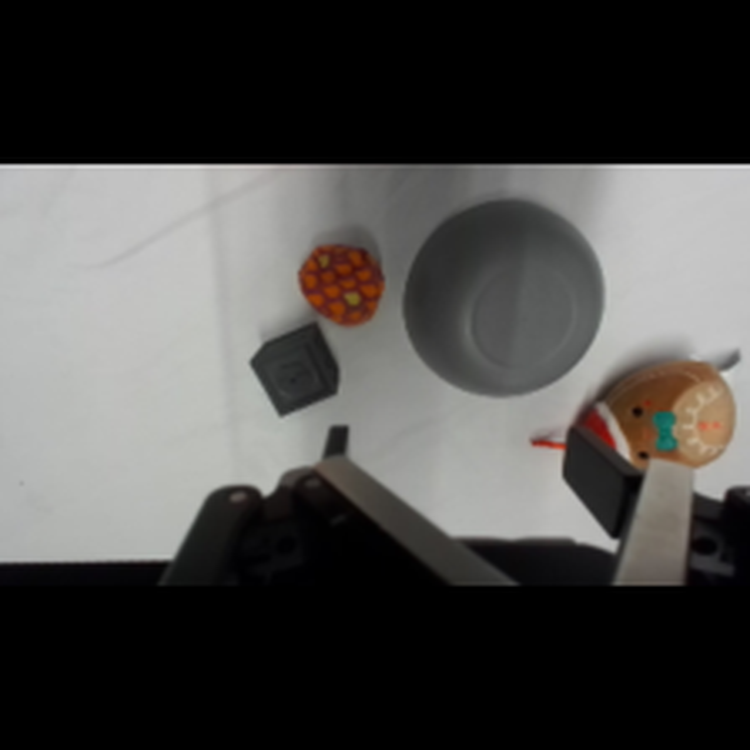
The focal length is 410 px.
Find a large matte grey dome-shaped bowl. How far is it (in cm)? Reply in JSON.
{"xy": [503, 299], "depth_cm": 31.3}
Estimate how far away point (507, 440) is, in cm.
42.5
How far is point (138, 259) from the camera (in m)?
0.352
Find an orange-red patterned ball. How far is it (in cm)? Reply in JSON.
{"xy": [343, 279], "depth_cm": 32.0}
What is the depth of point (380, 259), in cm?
35.9
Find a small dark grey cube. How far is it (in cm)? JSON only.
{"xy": [296, 366], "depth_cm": 33.9}
